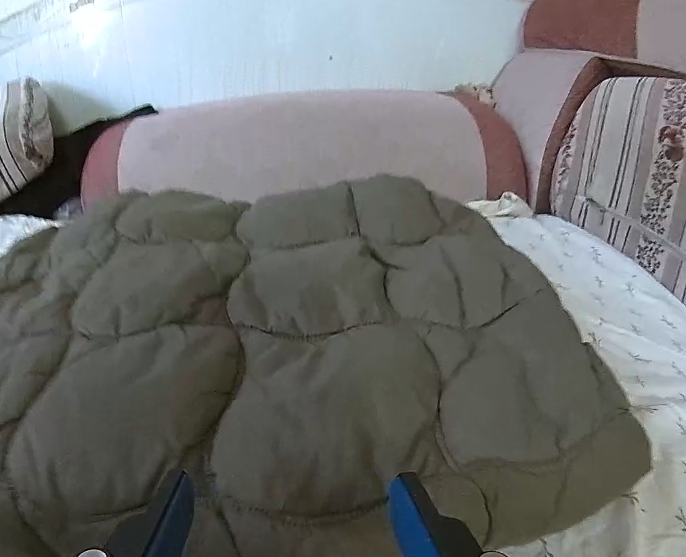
Between pixel (x=527, y=342) and pixel (x=646, y=373), the one closer to the camera is pixel (x=527, y=342).
The depth offset of pixel (x=273, y=164) relative to pixel (x=548, y=347) is 44.0 centimeters.
The estimated distance from pixel (x=598, y=434) to pixel (x=548, y=347) is 5.8 centimeters.
Pixel (x=527, y=342) and pixel (x=563, y=219) sit about 56.0 centimeters from each other.
